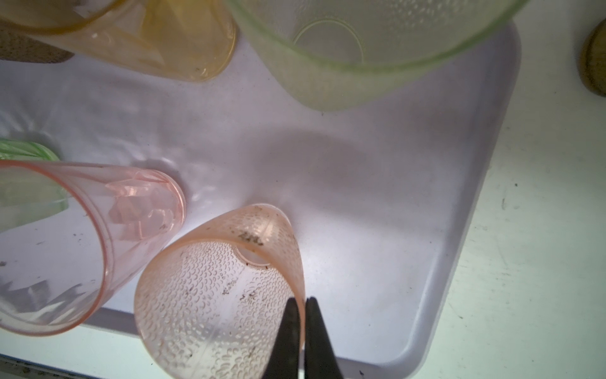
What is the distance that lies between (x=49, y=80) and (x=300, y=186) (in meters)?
0.192

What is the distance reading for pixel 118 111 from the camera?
153mm

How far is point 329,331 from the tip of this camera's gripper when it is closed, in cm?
10.7

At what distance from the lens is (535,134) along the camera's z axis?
0.503 feet

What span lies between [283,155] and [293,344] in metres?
0.112

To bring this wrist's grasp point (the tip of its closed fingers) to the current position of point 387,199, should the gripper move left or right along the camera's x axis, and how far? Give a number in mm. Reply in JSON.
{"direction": "right", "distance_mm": 65}

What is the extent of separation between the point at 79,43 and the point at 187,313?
0.109 metres

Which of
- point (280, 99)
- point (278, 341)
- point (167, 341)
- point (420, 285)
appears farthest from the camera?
point (420, 285)

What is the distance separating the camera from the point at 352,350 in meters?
0.180

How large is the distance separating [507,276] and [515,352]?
0.068m

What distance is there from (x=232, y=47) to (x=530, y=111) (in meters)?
0.212

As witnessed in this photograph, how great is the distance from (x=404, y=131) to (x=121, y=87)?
203 millimetres

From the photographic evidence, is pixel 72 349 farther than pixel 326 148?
Yes

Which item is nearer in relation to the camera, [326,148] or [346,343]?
[326,148]

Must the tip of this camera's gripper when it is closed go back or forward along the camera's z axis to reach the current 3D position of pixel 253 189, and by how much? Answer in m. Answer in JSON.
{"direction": "forward", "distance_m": 0.065}

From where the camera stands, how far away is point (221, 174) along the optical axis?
159mm

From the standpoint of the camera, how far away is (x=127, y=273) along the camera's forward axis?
0.105m

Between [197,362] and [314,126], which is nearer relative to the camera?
[197,362]

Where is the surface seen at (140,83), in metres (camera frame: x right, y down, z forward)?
(-0.114, -0.068, 0.150)

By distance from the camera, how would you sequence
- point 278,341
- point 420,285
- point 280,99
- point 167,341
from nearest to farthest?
point 278,341
point 167,341
point 280,99
point 420,285

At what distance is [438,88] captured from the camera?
14.7 centimetres

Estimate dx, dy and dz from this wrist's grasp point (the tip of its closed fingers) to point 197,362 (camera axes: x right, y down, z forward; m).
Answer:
(-0.047, 0.025, 0.004)

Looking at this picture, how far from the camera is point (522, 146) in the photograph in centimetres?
15.5

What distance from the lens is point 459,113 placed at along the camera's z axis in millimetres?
149

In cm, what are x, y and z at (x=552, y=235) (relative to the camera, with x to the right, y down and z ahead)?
(19.5, 3.6, 16.5)

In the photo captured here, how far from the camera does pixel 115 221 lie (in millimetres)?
96

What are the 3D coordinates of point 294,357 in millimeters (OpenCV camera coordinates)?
(-2, 48, 63)
